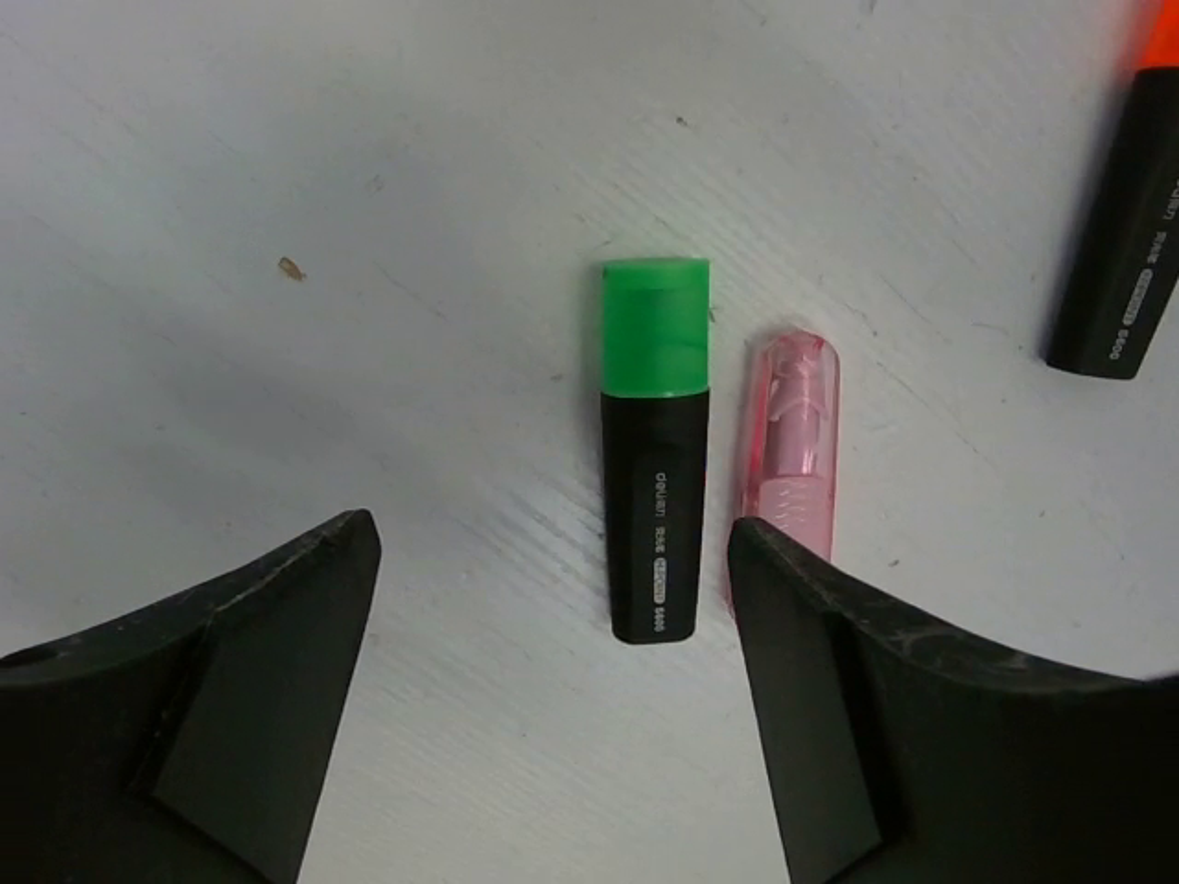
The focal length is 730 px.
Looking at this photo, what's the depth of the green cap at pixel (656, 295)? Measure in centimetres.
That's 16.9 centimetres.
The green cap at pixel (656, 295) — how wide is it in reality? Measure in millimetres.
Roughly 25 millimetres.
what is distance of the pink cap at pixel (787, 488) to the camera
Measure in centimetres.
18.8 centimetres from the camera.
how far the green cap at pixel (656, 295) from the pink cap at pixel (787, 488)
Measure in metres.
Around 0.062 metres, point to point.
